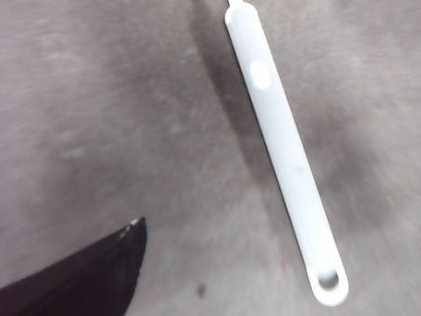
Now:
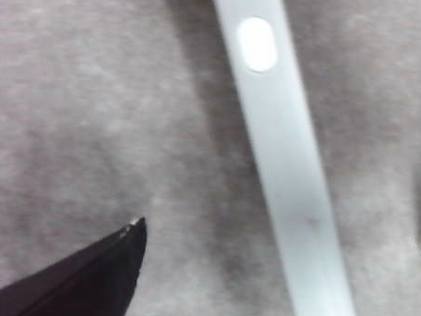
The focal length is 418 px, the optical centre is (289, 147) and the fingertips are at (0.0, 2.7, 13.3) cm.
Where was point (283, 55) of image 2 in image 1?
[274, 80]
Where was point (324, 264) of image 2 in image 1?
[308, 196]
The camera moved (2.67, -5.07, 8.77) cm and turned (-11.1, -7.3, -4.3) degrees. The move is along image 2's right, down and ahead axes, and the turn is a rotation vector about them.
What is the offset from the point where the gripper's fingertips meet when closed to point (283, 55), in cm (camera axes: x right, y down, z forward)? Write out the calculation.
Same point in image 1: (274, 80)
Lens distortion: small
Corrected for the turn = (274, 80) rotated by (11.1, 7.3, 4.3) degrees = (337, -6)
Disparity in y = -6 - 55 = -61 px
Pixels from centre = -6 - 147 = -153 px
Depth = (focal length * move down - pixels from centre * move ahead) / disparity = (418 * (-5.07) - (-153) * 8.77) / (-61) = (-2119.26 - (-1341.81)) / (-61) = -777.45 / (-61) = 12.7 cm
Right of the camera = (x - centre x) * depth / focal length = (283 - 289) * 12.7 / 418 = -0.2 cm
Down from the camera = (y - centre y) * depth / focal length = (55 - 147) * 12.7 / 418 = -2.8 cm
Offset = (right, down, depth) - fingertips = (-0.2, -2.8, 12.7) - (0.0, 2.7, 13.3) = (-0.2, -5.5, -0.6) cm
Is that point where the fingertips would close? no
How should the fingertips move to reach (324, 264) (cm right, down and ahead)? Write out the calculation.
Same point in image 1: (308, 196)
Lens distortion: small
Corrected for the turn = (308, 196) rotated by (11.1, 7.3, 4.3) degrees = (361, 118)
Disparity in y = 118 - 264 = -146 px
Pixels from centre = 118 - 147 = -29 px
Depth = (focal length * move down - pixels from centre * move ahead) / disparity = (418 * (-5.07) - (-29) * 8.77) / (-146) = (-2119.26 - (-254.33)) / (-146) = -1864.93 / (-146) = 12.8 cm
Right of the camera = (x - centre x) * depth / focal length = (324 - 289) * 12.8 / 418 = 1.1 cm
Down from the camera = (y - centre y) * depth / focal length = (264 - 147) * 12.8 / 418 = 3.6 cm
Offset = (right, down, depth) - fingertips = (1.1, 3.6, 12.8) - (0.0, 2.7, 13.3) = (1.1, 0.9, -0.5) cm
Is that point where the fingertips would close? yes
